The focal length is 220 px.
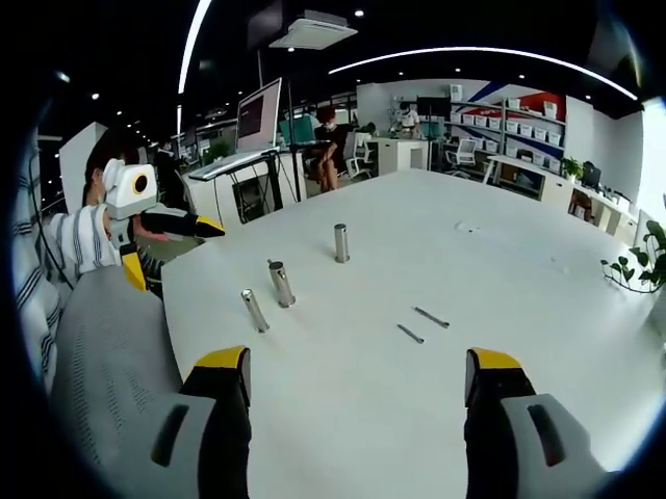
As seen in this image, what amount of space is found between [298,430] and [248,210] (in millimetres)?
2680

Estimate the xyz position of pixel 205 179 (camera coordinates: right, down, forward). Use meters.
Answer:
(-0.384, -0.205, 0.483)

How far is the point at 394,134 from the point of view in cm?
426.2

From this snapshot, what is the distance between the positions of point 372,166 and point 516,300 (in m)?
3.71

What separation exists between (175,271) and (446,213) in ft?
2.25

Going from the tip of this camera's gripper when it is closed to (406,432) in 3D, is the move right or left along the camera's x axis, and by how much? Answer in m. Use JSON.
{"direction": "right", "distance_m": 0.049}

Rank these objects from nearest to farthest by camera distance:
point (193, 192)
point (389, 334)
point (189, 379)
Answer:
point (189, 379)
point (389, 334)
point (193, 192)

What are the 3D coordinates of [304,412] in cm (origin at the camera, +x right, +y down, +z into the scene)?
(-4.1, 15.1, 16.9)

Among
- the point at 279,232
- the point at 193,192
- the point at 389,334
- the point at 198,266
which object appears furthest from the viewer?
the point at 193,192

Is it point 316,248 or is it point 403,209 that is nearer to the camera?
point 316,248

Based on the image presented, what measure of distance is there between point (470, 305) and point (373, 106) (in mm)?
6474

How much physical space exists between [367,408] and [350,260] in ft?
0.83

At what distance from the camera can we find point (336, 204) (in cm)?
62.9

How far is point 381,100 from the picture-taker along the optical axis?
493.9 centimetres

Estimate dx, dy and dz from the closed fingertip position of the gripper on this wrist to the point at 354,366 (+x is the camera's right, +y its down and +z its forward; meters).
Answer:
(0.004, 0.057, 0.088)

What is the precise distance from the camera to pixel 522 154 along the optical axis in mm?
3164

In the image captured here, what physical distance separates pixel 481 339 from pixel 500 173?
196.49 inches

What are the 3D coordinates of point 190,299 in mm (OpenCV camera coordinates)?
(-271, 78, 307)

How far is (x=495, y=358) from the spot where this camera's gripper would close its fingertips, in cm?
8.3

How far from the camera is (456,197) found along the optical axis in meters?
0.67

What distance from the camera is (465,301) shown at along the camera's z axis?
27.8 cm

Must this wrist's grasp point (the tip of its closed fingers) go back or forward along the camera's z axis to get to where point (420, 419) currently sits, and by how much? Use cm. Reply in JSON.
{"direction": "forward", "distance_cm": 2.9}

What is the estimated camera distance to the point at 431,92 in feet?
13.38

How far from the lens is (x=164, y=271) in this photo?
1.254 ft

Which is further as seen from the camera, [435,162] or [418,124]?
[435,162]

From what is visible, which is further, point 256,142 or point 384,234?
point 256,142

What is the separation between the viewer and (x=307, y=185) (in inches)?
100.99
